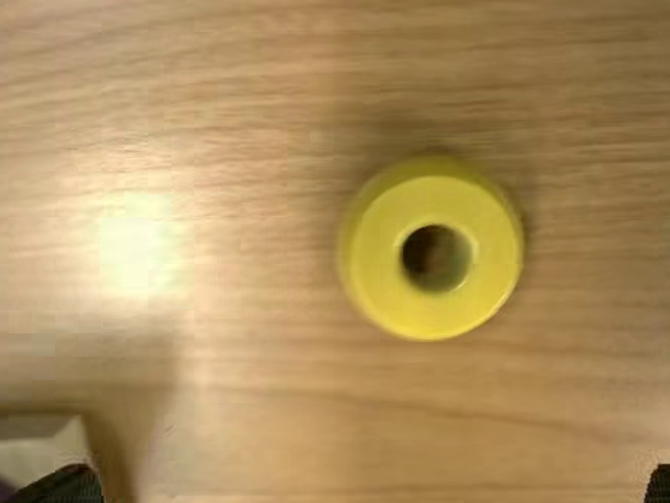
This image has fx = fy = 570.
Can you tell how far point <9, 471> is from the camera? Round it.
approximately 17 centimeters
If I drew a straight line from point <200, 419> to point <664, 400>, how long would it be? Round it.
approximately 15 centimeters
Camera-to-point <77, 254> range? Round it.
approximately 17 centimeters
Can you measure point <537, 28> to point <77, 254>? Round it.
approximately 14 centimeters
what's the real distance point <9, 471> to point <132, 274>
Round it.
approximately 7 centimeters
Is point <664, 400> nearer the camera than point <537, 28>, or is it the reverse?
point <537, 28>
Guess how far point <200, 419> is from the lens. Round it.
approximately 18 centimeters
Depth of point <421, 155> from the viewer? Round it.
approximately 15 centimeters
